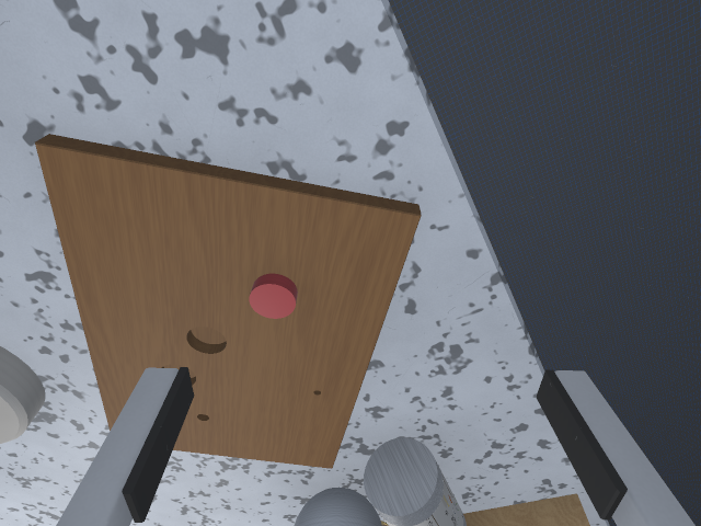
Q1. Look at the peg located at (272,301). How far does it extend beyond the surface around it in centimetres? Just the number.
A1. 0.7

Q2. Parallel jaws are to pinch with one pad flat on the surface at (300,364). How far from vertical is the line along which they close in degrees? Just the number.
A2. 0

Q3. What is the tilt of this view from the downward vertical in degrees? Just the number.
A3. 37

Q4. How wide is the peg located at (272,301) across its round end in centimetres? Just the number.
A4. 2.1

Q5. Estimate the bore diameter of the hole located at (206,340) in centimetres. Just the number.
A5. 2.0

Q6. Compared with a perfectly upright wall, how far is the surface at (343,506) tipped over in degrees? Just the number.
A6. 17

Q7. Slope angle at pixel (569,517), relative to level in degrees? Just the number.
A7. 90

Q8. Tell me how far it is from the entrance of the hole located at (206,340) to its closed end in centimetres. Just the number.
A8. 0.7

